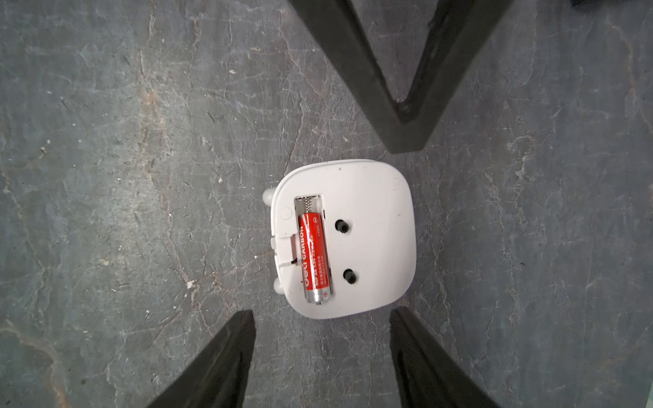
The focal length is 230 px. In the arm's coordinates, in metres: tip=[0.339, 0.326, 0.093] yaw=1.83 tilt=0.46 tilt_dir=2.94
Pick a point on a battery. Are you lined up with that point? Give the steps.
Battery: pixel (316, 278)
Going straight down, the gripper lands at: (307, 284)
Offset right in the image ≈ 0.005 m
Offset up in the image ≈ 0.004 m
Image right, in the arm's axes = (cos(yaw), sin(yaw)) = (cos(1.83), sin(1.83)) = (-0.256, 0.967)
Image up, in the arm's axes = (-sin(yaw), cos(yaw)) = (-0.967, -0.256)
Move = offset right * image right + offset up * image up = 0.005 * (-0.256, 0.967) + 0.004 * (-0.967, -0.256) = (-0.005, 0.004) m
New position = tip + move = (0.339, 0.326) + (-0.005, 0.004) = (0.334, 0.330) m
Length of the move = sqrt((-0.005)^2 + 0.004^2) = 0.006 m
Lined up (within 0.02 m)? 0.006 < 0.02, so yes
